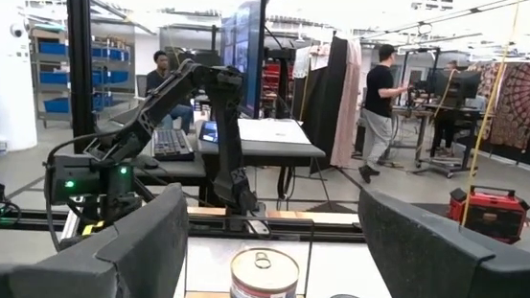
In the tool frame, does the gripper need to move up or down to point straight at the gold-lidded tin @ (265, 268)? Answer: down
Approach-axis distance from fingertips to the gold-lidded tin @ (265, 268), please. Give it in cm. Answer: 21.0
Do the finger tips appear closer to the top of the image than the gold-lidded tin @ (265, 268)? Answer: yes
